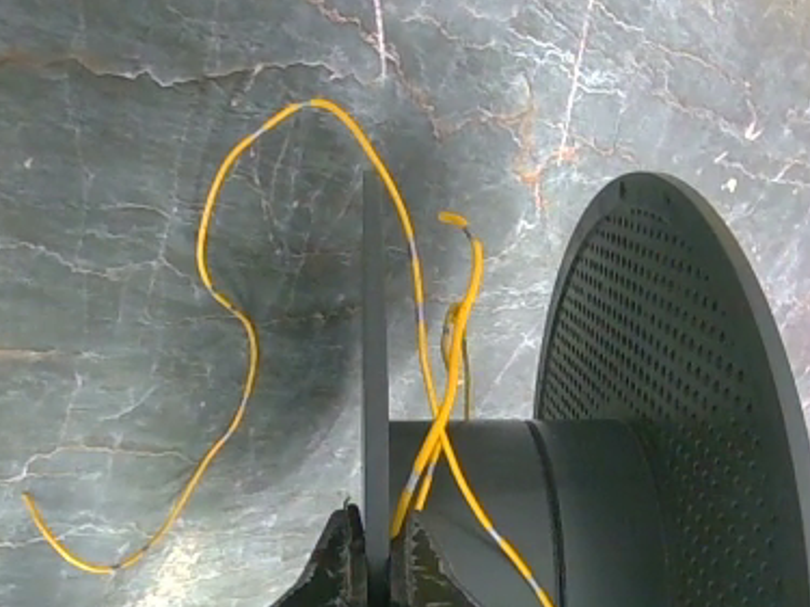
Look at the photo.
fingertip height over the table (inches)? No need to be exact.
4 inches
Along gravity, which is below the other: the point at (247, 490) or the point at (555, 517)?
the point at (247, 490)
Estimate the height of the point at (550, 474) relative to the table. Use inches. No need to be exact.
4 inches
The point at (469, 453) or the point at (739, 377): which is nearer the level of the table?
the point at (469, 453)
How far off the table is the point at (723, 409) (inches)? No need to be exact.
5 inches
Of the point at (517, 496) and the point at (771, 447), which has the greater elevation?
the point at (771, 447)
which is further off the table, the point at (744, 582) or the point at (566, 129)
the point at (744, 582)
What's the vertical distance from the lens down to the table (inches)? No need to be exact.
7 inches
